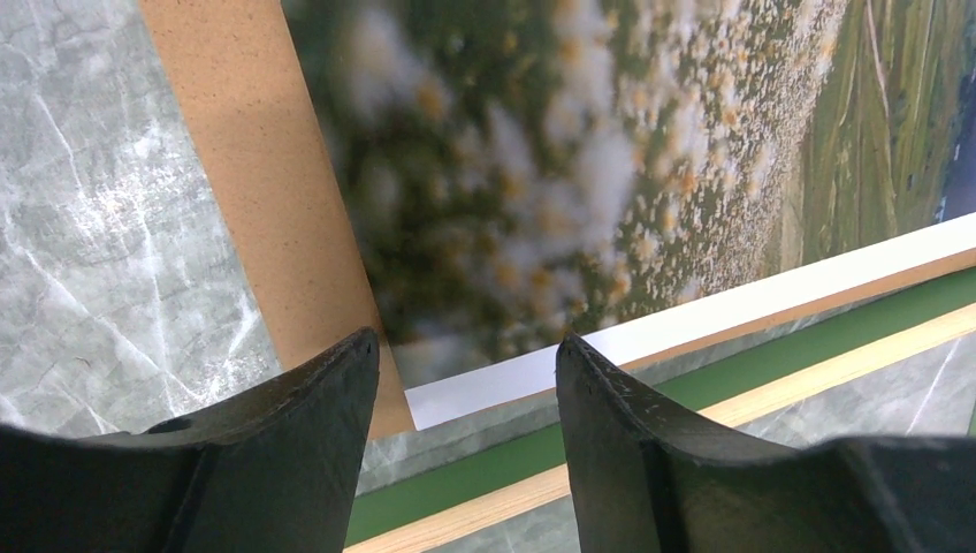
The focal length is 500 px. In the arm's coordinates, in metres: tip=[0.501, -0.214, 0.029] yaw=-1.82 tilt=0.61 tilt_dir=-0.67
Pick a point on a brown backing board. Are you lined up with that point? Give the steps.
Brown backing board: at (221, 39)
Going straight down, the gripper lands at: (460, 327)
Error right in the picture ≈ -0.056 m
Error up in the picture ≈ 0.080 m
Picture right, in the arm's axes = (cos(yaw), sin(yaw)) = (cos(-1.82), sin(-1.82)) = (-0.247, -0.969)
Picture up, in the arm's axes = (-sin(yaw), cos(yaw)) = (0.969, -0.247)
Move = error right · picture right + error up · picture up = -0.056 · (-0.247, -0.969) + 0.080 · (0.969, -0.247) = (0.091, 0.035) m
Goal = tip + move = (0.501, -0.214) + (0.091, 0.035) = (0.592, -0.179) m
Distance to move = √(0.091² + 0.035²) = 0.097 m
Lined up (within 0.02 m)? 0.097 ≥ 0.02, so no
